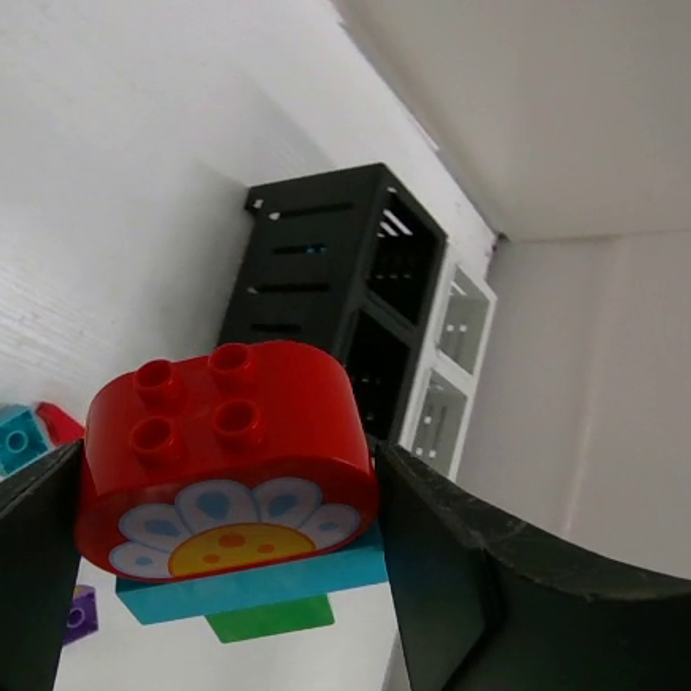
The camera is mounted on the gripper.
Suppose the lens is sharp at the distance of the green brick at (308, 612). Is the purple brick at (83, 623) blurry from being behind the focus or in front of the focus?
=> Behind the focus.
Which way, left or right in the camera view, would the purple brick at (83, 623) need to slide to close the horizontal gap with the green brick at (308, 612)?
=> Right.
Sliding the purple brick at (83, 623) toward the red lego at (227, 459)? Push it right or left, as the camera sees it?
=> Right.
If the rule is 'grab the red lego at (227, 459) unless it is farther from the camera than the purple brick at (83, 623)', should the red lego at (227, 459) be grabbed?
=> Yes.
